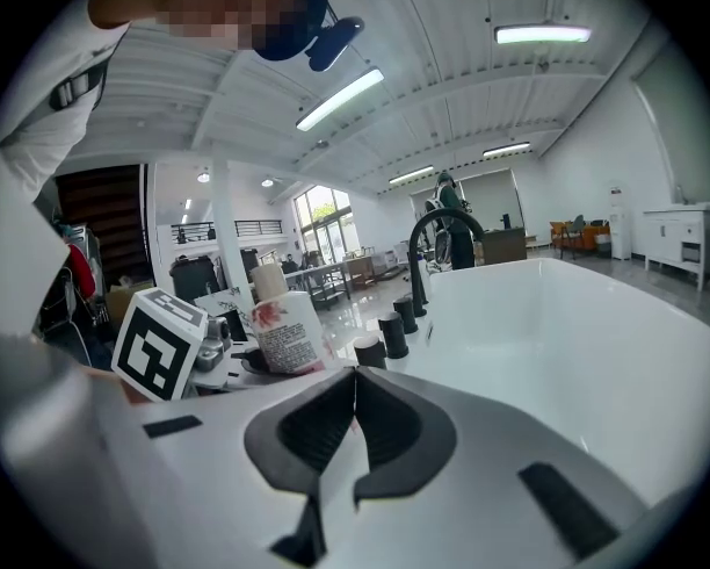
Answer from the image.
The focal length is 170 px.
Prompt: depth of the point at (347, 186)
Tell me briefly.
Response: The estimated depth of the point at (347, 186) from the camera is 451.3 centimetres.

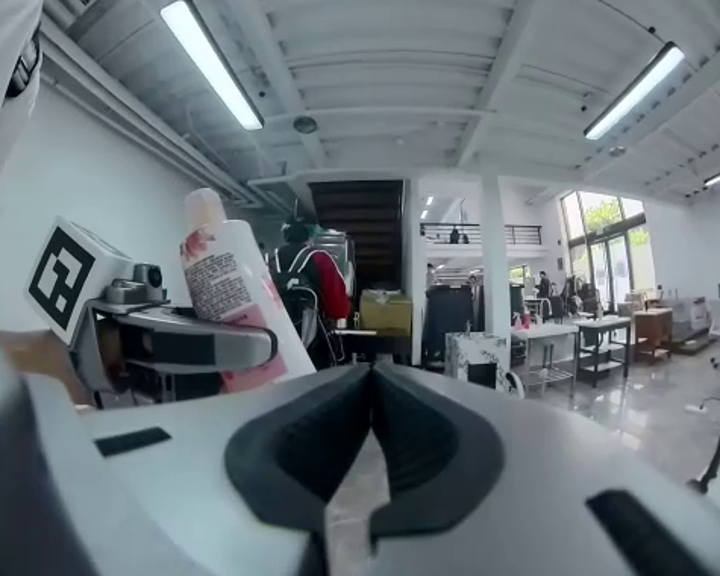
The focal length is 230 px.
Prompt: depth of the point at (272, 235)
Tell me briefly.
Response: The estimated depth of the point at (272, 235) from the camera is 414.3 centimetres.

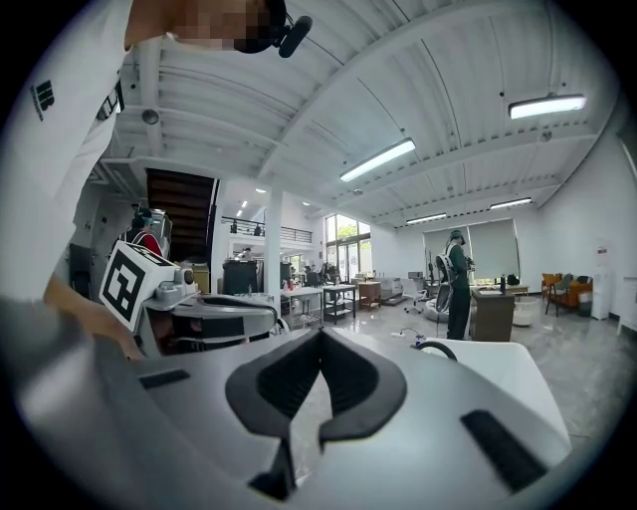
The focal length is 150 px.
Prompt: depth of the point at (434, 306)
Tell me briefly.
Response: The estimated depth of the point at (434, 306) from the camera is 290.9 centimetres.

